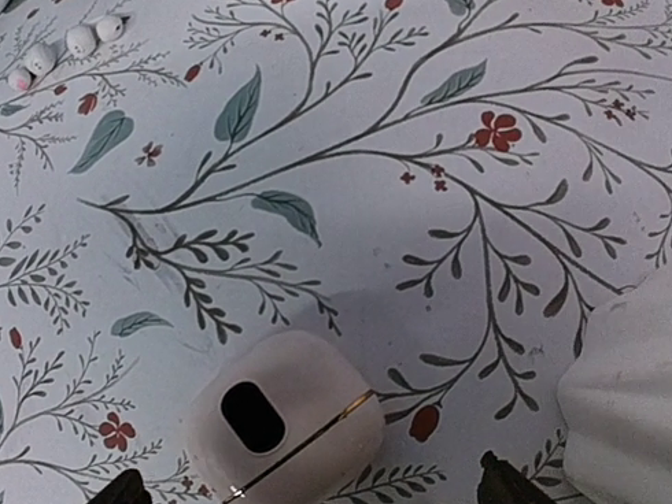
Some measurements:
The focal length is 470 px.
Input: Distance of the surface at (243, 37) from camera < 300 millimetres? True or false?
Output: true
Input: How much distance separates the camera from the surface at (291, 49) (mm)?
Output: 165
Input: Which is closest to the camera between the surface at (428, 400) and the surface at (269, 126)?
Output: surface at (428, 400)
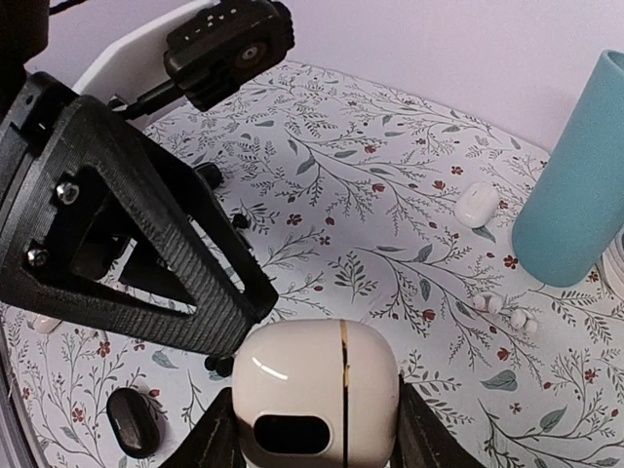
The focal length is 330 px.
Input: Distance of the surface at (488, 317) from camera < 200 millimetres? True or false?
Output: false
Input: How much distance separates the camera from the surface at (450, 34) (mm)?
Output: 396
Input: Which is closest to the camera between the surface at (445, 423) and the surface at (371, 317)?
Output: surface at (445, 423)
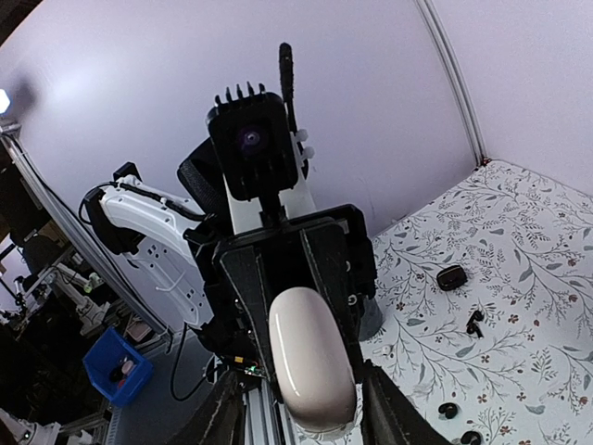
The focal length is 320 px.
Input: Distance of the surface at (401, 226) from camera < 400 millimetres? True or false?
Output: false
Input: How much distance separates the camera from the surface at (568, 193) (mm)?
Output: 492
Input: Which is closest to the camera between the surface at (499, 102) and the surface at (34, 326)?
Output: surface at (499, 102)
